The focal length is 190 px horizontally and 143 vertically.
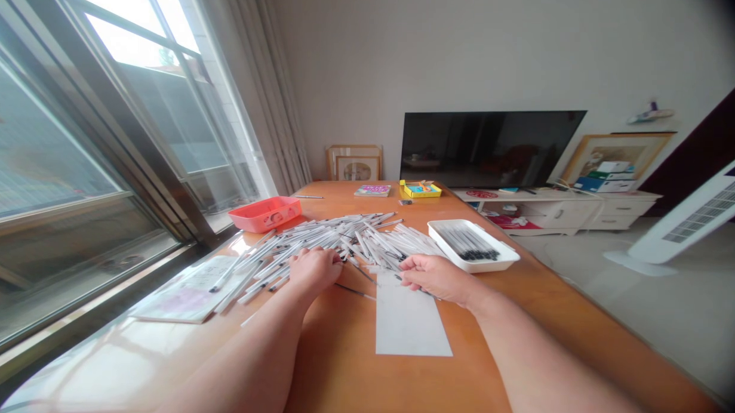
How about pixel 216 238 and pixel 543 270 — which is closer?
pixel 543 270

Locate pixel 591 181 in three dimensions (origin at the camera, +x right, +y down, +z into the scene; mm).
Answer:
(2122, -309, 1794)

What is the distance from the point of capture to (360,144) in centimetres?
174.8

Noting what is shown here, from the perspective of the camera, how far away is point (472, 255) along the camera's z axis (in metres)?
0.42

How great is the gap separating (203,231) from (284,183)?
552 millimetres

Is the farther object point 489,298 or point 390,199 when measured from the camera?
point 390,199

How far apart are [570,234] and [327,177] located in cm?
242.1

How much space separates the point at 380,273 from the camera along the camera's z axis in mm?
393

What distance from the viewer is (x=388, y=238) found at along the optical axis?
0.51m

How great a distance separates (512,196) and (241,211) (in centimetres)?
200.0

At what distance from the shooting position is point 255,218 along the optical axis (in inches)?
22.14

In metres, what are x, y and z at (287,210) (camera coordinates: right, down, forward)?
(-0.273, 0.019, 0.655)

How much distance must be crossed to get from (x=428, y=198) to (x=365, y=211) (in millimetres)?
325

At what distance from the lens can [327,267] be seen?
335mm

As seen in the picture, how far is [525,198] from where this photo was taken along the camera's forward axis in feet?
5.39

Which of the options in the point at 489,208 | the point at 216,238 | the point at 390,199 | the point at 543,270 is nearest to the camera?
the point at 543,270

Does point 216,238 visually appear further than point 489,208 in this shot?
No

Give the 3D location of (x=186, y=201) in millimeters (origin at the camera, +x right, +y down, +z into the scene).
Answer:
(-792, -27, 854)

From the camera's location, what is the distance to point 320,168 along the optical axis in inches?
71.63

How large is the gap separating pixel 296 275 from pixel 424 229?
0.40 m

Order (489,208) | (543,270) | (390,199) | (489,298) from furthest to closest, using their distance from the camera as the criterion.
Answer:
1. (489,208)
2. (390,199)
3. (543,270)
4. (489,298)

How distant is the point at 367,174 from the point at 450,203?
3.431 ft

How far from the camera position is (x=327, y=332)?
27.7 centimetres
